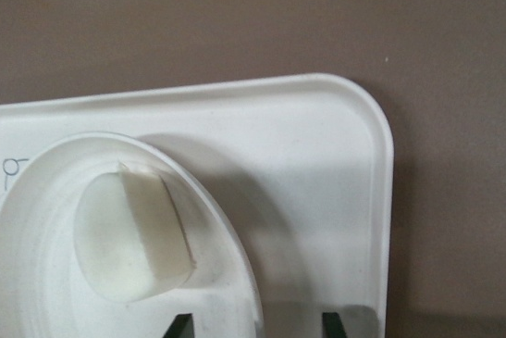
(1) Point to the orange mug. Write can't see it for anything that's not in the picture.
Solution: can't see it
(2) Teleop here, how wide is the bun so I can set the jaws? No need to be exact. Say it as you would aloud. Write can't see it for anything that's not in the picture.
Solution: five centimetres
